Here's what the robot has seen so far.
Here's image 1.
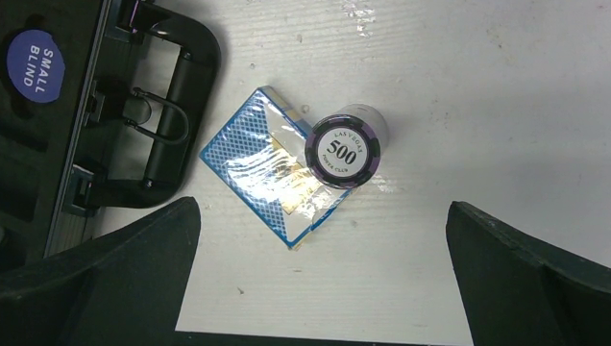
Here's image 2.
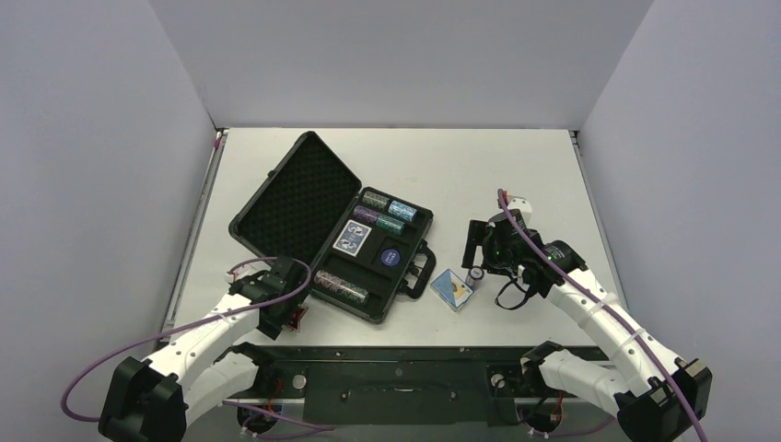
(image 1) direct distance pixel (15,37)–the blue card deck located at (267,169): 7.4 in
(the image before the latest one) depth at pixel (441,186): 10.9 in
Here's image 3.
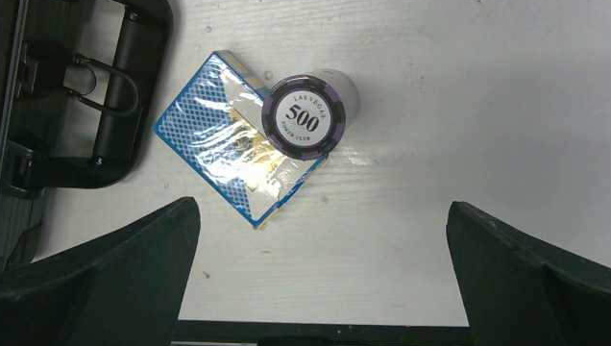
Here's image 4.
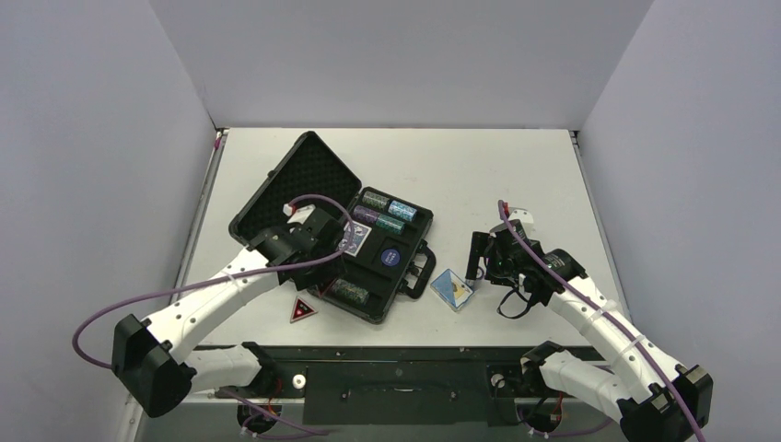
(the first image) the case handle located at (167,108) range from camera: 11.1 in
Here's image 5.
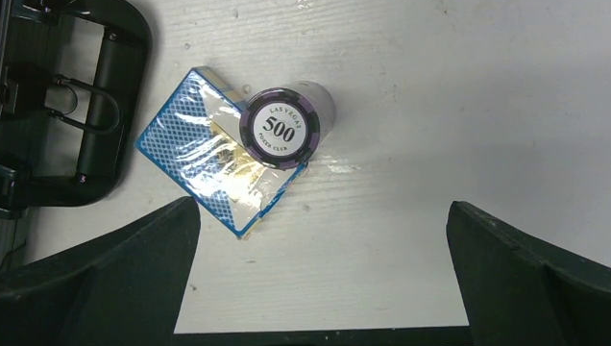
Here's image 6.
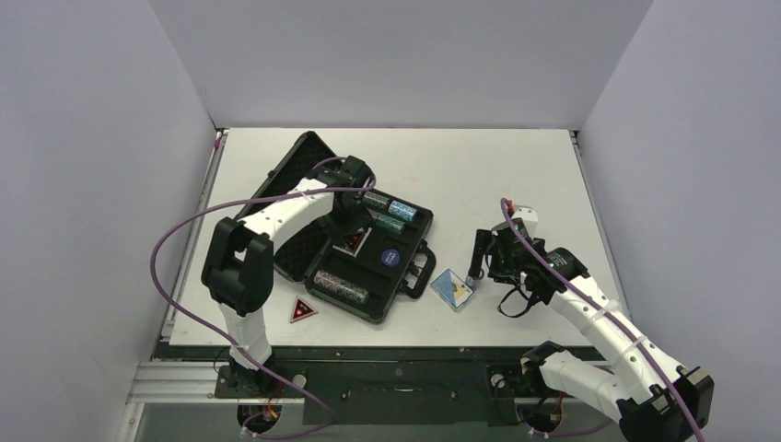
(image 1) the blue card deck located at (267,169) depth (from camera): 11.0 in
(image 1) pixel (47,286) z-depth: 2.9 in
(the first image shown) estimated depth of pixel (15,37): 11.0 in
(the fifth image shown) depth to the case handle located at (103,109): 10.4 in
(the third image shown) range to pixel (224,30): 10.1 in
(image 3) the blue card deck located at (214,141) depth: 10.1 in
